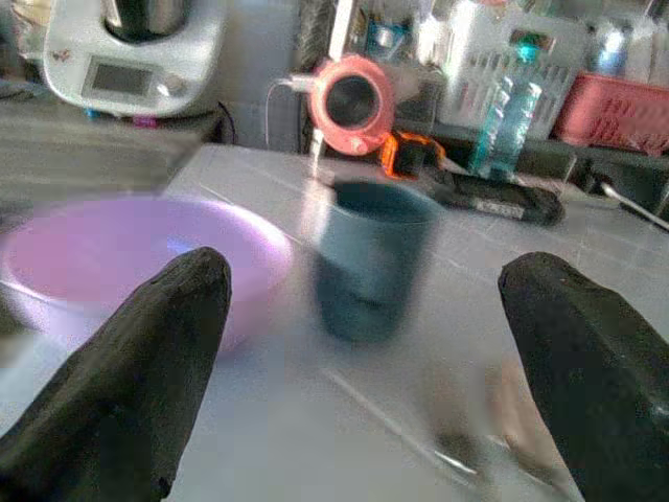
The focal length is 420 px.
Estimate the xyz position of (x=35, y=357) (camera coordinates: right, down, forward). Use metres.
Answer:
(-0.156, 0.059, 0.222)

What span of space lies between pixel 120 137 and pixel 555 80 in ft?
2.26

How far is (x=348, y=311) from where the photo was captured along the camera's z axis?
0.25m

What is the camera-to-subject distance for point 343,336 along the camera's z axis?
26.1cm

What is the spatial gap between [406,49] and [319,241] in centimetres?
78.7

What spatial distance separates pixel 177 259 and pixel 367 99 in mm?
608

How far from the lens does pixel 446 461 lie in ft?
0.65

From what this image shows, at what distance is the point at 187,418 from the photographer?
0.08 meters

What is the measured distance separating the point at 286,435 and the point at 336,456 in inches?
0.95

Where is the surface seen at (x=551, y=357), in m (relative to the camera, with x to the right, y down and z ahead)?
(0.041, 0.021, 0.080)

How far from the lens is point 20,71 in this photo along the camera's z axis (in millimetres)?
839

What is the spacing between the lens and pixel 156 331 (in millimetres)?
66

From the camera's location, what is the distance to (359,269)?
0.770ft

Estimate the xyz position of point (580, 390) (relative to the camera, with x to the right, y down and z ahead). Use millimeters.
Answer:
(42, 24, 71)

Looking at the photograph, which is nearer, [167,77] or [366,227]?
[366,227]

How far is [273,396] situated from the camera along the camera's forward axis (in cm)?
21.5

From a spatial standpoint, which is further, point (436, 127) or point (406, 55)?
point (406, 55)

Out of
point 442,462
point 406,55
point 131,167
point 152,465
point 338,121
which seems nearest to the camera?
point 152,465

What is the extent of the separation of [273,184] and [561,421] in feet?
1.64

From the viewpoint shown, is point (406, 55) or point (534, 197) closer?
point (534, 197)

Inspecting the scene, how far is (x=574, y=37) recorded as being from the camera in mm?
649

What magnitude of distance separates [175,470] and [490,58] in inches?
28.74

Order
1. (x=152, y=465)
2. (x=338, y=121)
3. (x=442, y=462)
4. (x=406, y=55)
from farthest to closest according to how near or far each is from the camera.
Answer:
1. (x=406, y=55)
2. (x=338, y=121)
3. (x=442, y=462)
4. (x=152, y=465)
